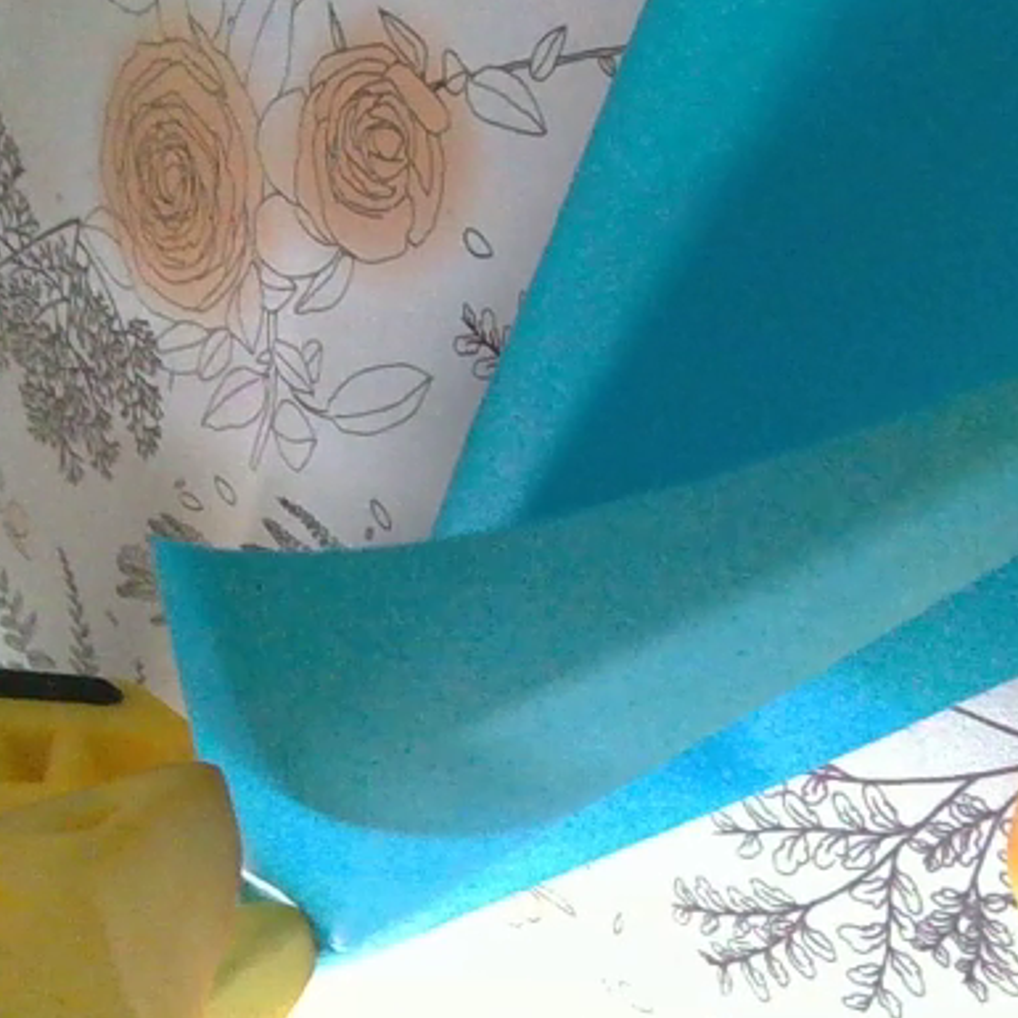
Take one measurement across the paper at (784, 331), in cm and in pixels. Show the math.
Physical span ≈ 7.0 cm
Endpoints: (642, 17), (952, 701)
Span in the image = √((952 − 642)² + (701 − 17)²) = 751 px
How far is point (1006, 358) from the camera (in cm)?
8.3
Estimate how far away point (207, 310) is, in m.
0.151
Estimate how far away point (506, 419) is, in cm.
11.6
